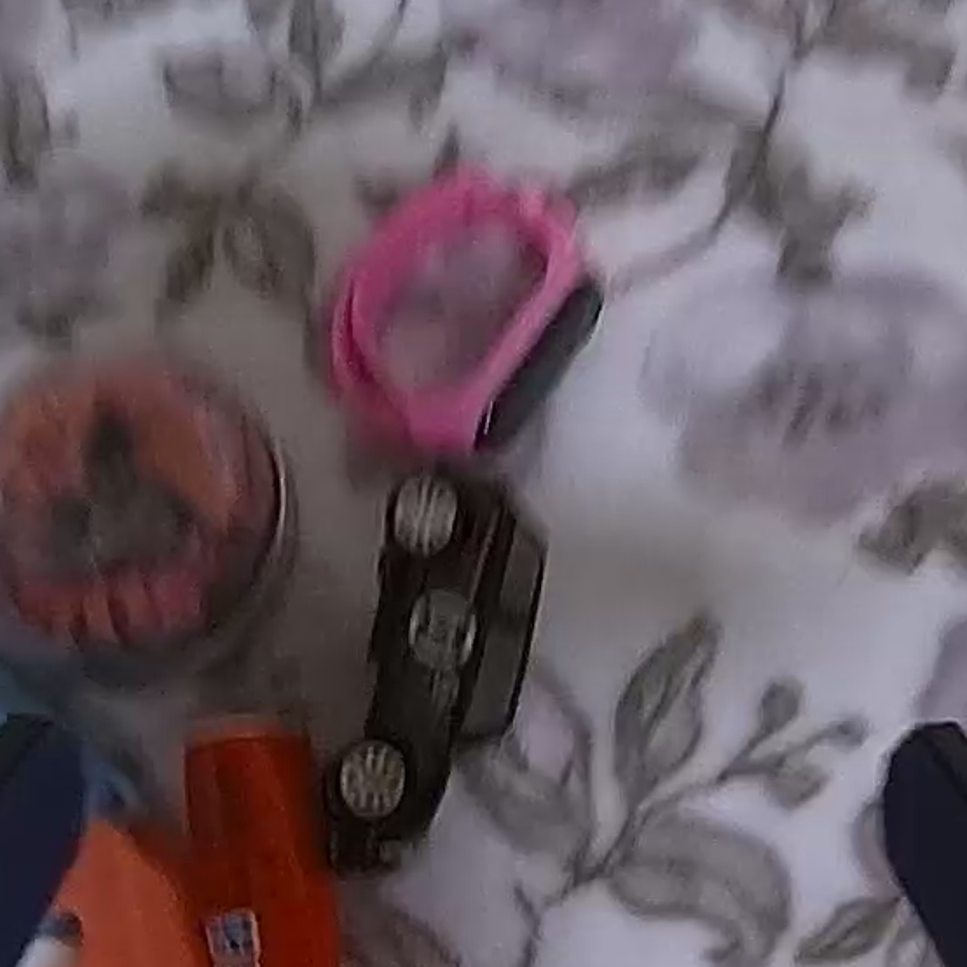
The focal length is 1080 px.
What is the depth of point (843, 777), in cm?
17.4
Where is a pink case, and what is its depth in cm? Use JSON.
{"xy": [456, 313], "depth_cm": 23.2}
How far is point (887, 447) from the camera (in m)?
0.20
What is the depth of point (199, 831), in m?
0.18
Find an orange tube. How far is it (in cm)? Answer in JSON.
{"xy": [264, 906], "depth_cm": 16.5}
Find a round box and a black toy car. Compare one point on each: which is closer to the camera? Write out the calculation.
Round box: at (124, 531), depth ≈ 19.5 cm
Black toy car: at (447, 644), depth ≈ 17.1 cm
Compare the depths: 17.1 < 19.5
Closer to the camera: black toy car
